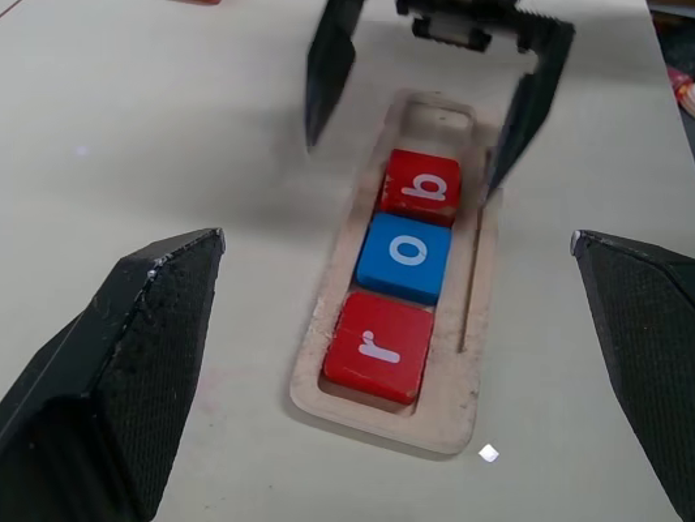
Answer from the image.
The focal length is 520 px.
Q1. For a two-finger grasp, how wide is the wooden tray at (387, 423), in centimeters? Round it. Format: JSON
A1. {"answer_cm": 6}

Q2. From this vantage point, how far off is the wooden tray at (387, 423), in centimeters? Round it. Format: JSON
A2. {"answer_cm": 16}

